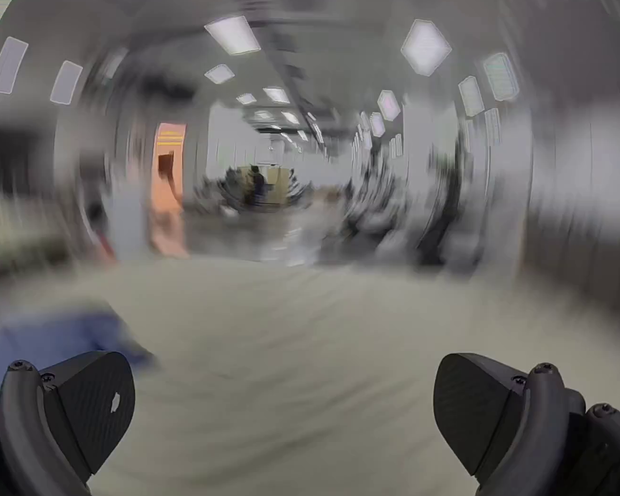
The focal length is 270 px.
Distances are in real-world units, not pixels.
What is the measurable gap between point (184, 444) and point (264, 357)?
0.280 meters

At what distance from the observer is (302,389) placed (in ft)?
1.527

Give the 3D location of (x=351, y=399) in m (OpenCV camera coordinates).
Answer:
(0.078, 0.263, 0.425)

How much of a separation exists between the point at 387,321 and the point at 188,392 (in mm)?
503

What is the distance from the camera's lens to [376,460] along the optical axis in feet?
0.948

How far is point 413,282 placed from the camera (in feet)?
3.028

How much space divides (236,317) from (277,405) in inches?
17.22

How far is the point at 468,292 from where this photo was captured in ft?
2.454

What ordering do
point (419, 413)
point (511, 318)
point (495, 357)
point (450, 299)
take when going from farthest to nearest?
point (450, 299), point (511, 318), point (495, 357), point (419, 413)

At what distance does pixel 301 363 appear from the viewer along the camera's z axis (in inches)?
21.64

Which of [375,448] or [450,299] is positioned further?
[450,299]

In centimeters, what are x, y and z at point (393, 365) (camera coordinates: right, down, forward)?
(16.9, 23.5, 49.8)

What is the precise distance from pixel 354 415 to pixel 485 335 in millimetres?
354

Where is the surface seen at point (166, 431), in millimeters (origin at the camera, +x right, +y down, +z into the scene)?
(-239, 326, 356)

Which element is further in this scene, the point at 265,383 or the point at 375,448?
the point at 265,383

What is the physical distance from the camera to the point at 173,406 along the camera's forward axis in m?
0.421

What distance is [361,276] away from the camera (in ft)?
3.514

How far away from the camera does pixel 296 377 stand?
505mm

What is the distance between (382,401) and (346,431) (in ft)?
0.279

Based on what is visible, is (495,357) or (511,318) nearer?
(495,357)

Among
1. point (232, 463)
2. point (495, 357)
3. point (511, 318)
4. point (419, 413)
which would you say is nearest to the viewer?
point (232, 463)

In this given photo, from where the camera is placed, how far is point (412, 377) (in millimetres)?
448

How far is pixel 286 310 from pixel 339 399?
434 millimetres
